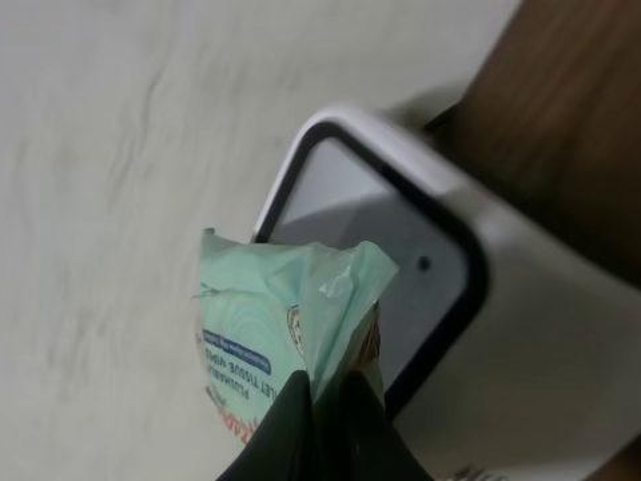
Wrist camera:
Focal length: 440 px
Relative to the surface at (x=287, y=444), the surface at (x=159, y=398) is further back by 0.233 meters.
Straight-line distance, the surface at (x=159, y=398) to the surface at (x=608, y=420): 0.269 meters.
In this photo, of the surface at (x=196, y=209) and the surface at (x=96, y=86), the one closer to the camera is the surface at (x=96, y=86).
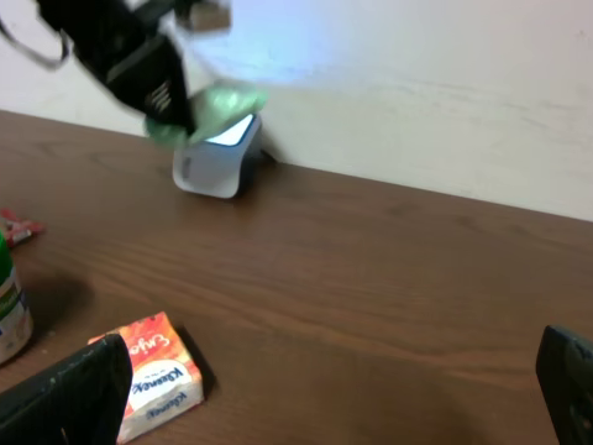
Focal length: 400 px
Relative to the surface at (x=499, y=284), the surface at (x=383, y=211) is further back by 0.121 meters.
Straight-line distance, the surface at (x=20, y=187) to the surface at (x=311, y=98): 0.388 meters.
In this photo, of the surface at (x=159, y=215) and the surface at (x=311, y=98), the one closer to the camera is the surface at (x=159, y=215).
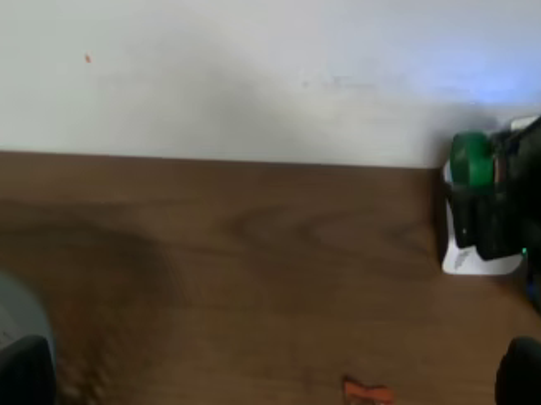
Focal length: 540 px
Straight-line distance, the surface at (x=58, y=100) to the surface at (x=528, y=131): 0.524 meters.
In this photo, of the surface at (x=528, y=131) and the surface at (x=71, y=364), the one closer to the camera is the surface at (x=528, y=131).
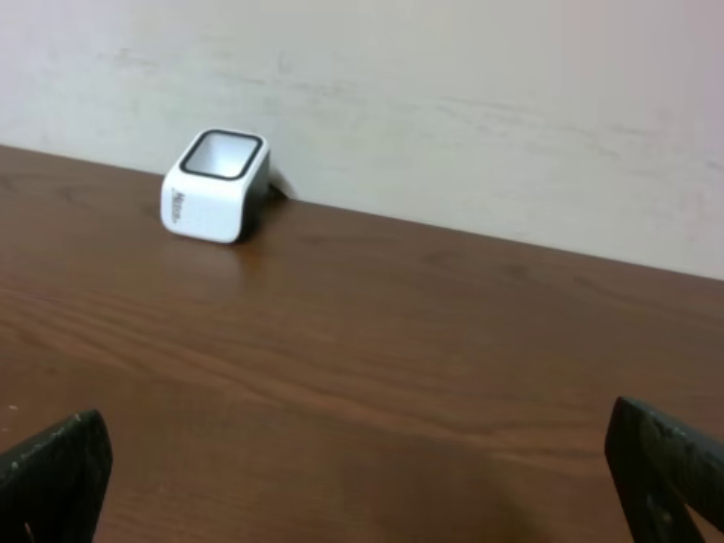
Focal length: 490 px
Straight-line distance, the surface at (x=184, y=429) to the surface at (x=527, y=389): 0.243 meters.
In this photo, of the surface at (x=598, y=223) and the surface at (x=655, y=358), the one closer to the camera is the surface at (x=655, y=358).
